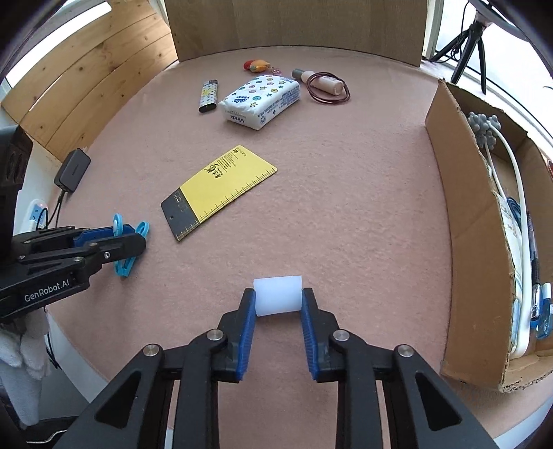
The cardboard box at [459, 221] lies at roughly 11cm from the camera.
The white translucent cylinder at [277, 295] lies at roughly 12cm from the camera.
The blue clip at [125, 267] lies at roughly 15cm from the camera.
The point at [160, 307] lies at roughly 14cm from the camera.
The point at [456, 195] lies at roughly 12cm from the camera.
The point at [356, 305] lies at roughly 13cm from the camera.
